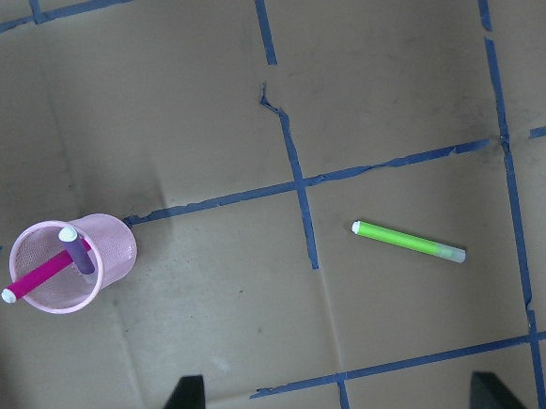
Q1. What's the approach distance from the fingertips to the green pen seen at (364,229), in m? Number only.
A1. 0.338

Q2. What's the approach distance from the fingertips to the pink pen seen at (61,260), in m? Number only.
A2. 0.277

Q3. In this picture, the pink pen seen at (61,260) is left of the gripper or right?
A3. left

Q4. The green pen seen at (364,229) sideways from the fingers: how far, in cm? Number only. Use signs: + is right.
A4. 5.7

